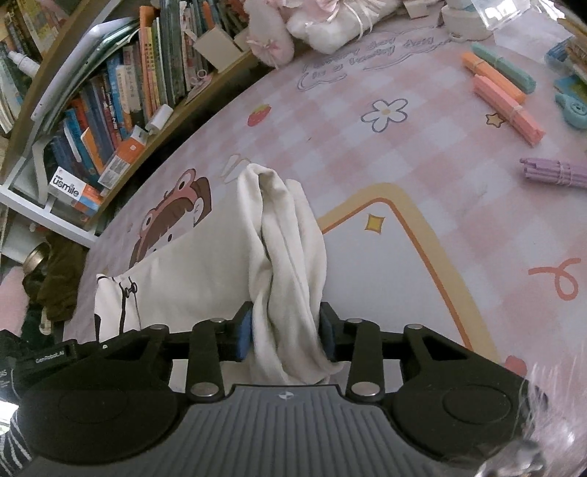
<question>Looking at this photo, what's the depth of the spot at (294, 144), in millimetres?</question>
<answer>251 millimetres</answer>
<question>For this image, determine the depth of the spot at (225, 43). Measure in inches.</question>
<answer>13.6 inches</answer>
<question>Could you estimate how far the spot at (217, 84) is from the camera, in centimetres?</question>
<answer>38.5 centimetres</answer>
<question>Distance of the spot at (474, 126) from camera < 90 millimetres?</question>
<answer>No</answer>
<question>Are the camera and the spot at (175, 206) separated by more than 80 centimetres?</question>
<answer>No</answer>
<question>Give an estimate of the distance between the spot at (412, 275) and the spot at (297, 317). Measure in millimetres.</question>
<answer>73 millimetres</answer>
